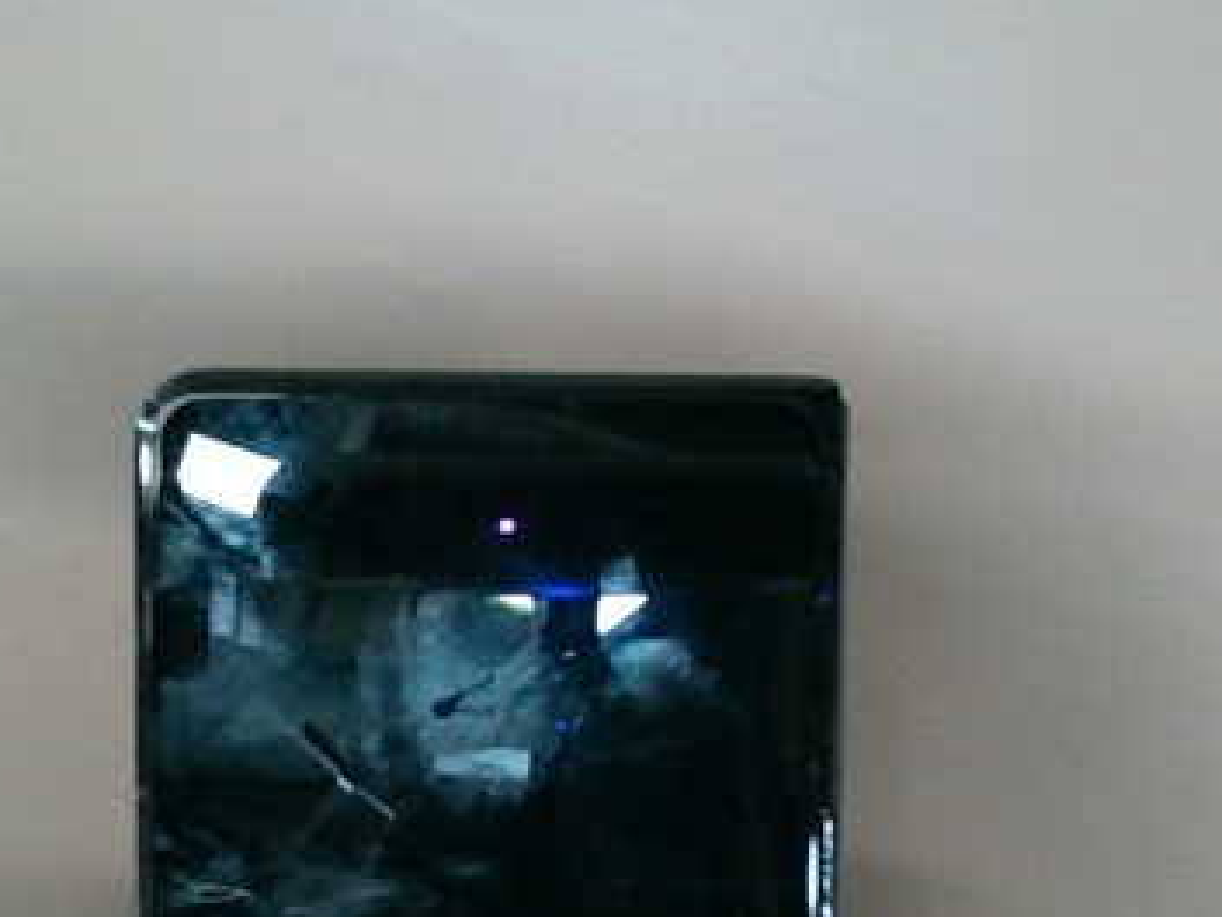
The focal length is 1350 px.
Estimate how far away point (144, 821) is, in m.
0.131
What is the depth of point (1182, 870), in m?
0.198
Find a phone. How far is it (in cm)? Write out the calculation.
Location: (491, 640)
Edge pixels: (144, 889), (831, 889)
Size in the image = 831 - 144 = 687 px
Real size ≈ 6.8 cm
Distance = focal length · real size / size in the image = 1350 · 6.8 / 687 = 13.4 cm
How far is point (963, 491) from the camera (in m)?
0.185
